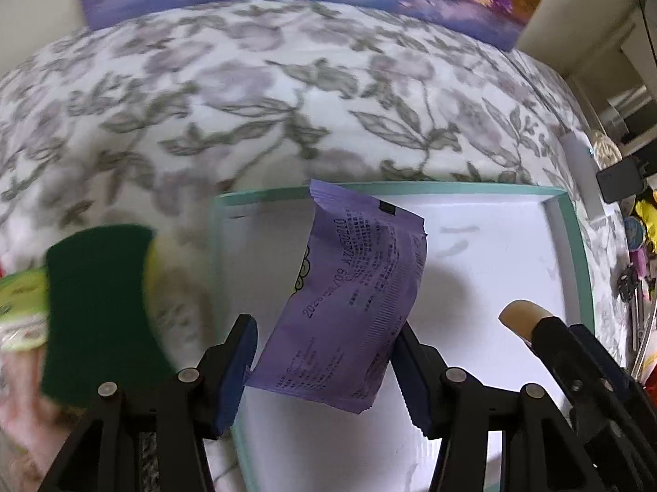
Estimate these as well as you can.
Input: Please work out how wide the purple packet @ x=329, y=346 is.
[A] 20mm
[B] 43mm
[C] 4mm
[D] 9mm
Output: [B] 43mm
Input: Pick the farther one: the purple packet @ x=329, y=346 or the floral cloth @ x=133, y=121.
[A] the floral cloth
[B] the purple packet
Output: [A] the floral cloth
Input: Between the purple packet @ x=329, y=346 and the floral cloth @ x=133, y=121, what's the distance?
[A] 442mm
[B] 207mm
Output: [B] 207mm
